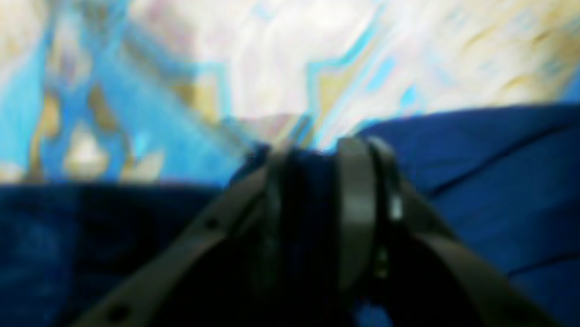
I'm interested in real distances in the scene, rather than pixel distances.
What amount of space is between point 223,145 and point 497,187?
0.362ft

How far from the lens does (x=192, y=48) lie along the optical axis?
13.6 cm

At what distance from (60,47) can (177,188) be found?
0.053 m

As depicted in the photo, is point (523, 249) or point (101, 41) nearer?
point (101, 41)

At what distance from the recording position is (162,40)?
0.437ft

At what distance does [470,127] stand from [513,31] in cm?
5.2

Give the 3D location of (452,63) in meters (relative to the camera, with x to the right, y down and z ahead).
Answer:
(0.070, -0.043, 0.165)

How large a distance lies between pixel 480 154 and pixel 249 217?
113 mm

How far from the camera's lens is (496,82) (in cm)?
17.3

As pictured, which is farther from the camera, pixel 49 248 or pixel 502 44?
pixel 502 44

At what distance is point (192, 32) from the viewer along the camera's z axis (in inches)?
5.33

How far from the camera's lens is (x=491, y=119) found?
0.552ft

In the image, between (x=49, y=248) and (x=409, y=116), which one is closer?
(x=49, y=248)

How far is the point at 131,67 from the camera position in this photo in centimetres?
13.1

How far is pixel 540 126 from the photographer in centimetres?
17.3

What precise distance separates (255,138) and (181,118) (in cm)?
2.5

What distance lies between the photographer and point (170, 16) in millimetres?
133

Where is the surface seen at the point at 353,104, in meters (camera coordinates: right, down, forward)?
(0.025, -0.023, 0.153)

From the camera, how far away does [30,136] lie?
0.124 m

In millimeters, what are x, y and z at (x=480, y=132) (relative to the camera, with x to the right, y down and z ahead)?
(83, -13, 165)

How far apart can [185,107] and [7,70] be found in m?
0.048
